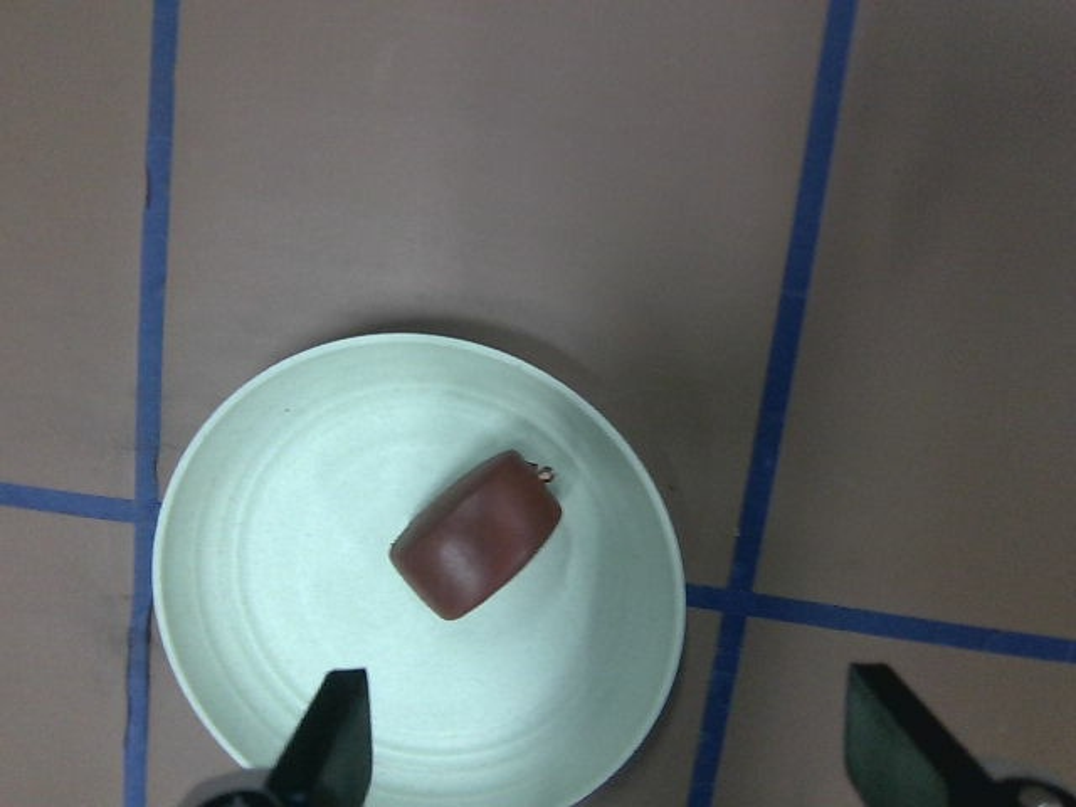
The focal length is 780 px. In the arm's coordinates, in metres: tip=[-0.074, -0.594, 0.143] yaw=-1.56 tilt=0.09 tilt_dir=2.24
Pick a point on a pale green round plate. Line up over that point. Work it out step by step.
Pale green round plate: at (513, 705)
Going straight down, the gripper lands at: (601, 501)
Gap right in the image ≈ -0.035 m
Gap up in the image ≈ -0.086 m
Image right, in the arm's axes = (cos(yaw), sin(yaw)) = (cos(-1.56), sin(-1.56)) = (0.011, -1.000)
Image up, in the arm's axes = (-sin(yaw), cos(yaw)) = (1.000, 0.011)
Move = gap right × image right + gap up × image up = -0.035 × (0.011, -1.000) + (-0.086) × (1.000, 0.011) = (-0.086, 0.034) m
Goal = tip + move = (-0.074, -0.594) + (-0.086, 0.034) = (-0.160, -0.560) m
Length of the move = √((-0.086)² + 0.034²) = 0.092 m
Already lined up (within 0.02 m)? 0.092 ≥ 0.02, so no
